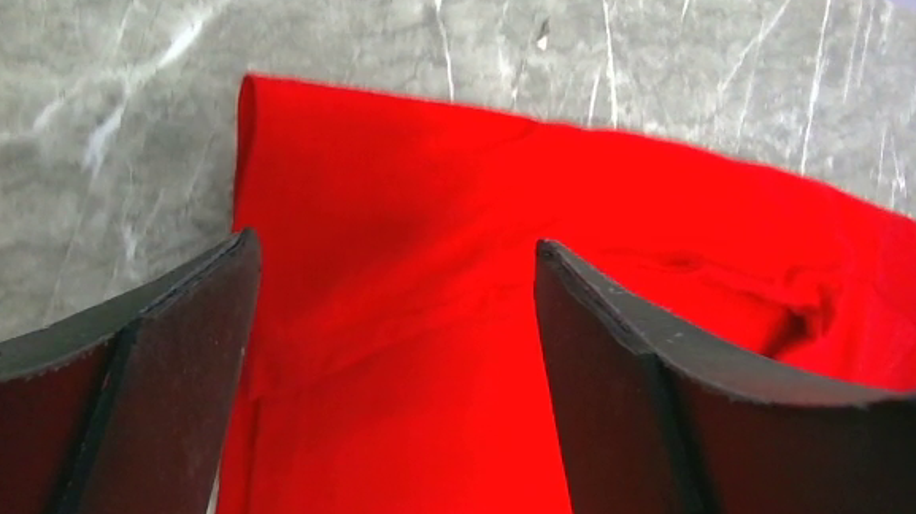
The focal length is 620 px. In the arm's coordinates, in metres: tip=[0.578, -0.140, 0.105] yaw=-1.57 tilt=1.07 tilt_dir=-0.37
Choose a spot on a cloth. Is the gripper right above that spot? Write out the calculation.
Cloth: pixel (392, 427)
Where the gripper would land: (281, 240)
Error right in the picture ≈ 0.049 m
Error up in the picture ≈ -0.073 m
Picture right, in the arm's axes = (cos(yaw), sin(yaw)) = (cos(-1.57), sin(-1.57)) = (0.001, -1.000)
Picture up, in the arm's axes = (-sin(yaw), cos(yaw)) = (1.000, 0.001)
Move = error right · picture right + error up · picture up = 0.049 · (0.001, -1.000) + (-0.073) · (1.000, 0.001) = (-0.073, -0.049) m
Target = tip + move = (0.578, -0.140) + (-0.073, -0.049) = (0.505, -0.189) m
Length of the move = √((-0.073)² + (-0.049)²) = 0.088 m
Lined up (within 0.02 m)? 0.088 ≥ 0.02, so no
